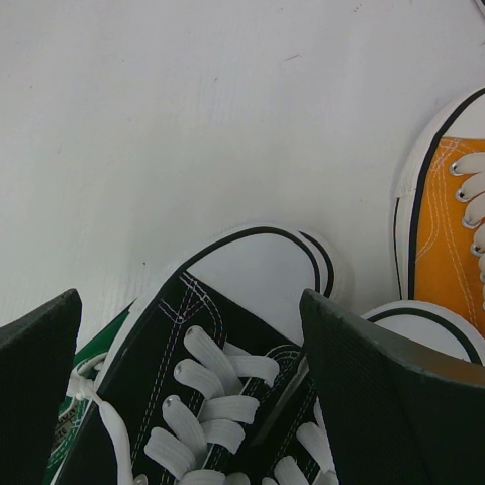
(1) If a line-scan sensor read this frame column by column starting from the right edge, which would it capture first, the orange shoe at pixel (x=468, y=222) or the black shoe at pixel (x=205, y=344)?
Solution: the orange shoe
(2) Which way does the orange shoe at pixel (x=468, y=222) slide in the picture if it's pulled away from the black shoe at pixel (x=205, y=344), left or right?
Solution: right
